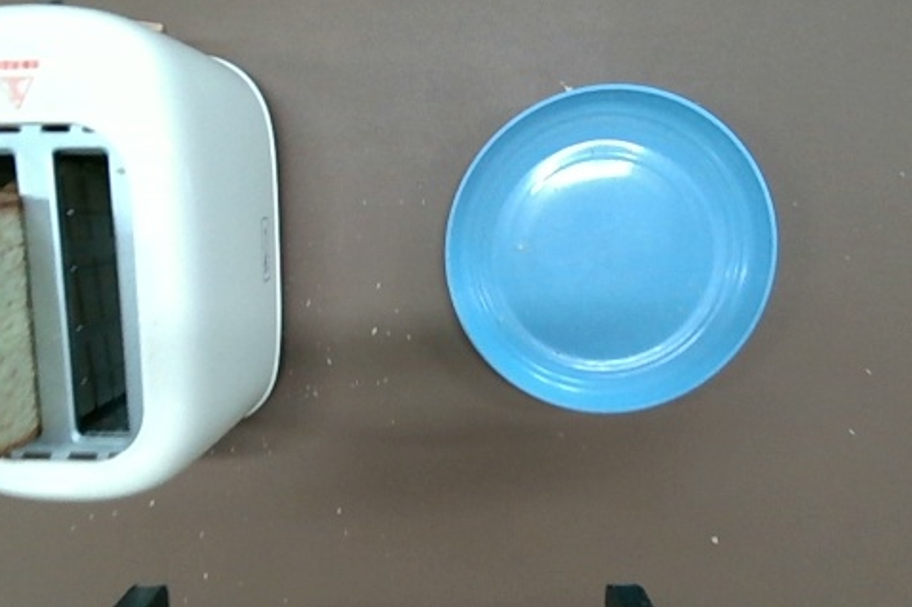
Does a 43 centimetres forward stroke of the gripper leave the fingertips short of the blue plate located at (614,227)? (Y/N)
N
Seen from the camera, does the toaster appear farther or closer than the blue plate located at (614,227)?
closer
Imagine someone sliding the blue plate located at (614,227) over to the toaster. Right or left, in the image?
left
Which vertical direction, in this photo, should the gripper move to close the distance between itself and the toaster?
up
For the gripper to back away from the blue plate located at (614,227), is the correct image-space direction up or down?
down
